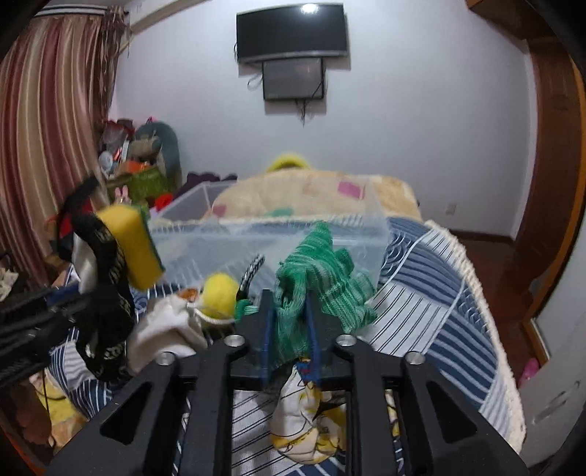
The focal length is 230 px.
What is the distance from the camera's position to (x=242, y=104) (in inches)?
52.85

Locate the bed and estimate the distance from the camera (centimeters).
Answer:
[439,293], 17.1 centimeters

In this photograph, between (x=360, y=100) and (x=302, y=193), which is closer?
(x=302, y=193)

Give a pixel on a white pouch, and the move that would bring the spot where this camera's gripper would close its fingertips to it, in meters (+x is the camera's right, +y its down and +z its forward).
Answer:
(165,330), offset (-0.084, 0.023, 0.001)

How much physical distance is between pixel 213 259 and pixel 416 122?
159.0cm

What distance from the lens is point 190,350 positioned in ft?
0.461

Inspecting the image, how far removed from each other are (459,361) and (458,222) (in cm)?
188.3

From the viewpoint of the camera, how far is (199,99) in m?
1.350

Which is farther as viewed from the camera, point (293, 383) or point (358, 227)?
point (358, 227)

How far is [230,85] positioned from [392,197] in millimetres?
1344

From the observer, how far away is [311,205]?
327mm

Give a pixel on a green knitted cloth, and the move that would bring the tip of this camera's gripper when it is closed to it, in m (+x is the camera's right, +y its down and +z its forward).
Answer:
(318,278), offset (0.016, -0.017, -0.009)

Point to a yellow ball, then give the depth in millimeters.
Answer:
(220,293), 173 millimeters

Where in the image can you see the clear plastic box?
(278, 234)

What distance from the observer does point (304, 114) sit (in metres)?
1.324

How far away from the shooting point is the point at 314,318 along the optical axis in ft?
0.307

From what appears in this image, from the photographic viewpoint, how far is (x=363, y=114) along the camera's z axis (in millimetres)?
1249

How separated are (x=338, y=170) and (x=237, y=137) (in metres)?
0.760

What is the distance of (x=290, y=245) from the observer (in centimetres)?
16.9

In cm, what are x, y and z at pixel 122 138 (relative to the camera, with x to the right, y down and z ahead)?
(-136.5, -87.0, 137.4)

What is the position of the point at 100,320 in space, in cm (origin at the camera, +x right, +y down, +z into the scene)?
(-11.0, 4.6, 9.4)

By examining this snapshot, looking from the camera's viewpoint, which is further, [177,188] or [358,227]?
[177,188]
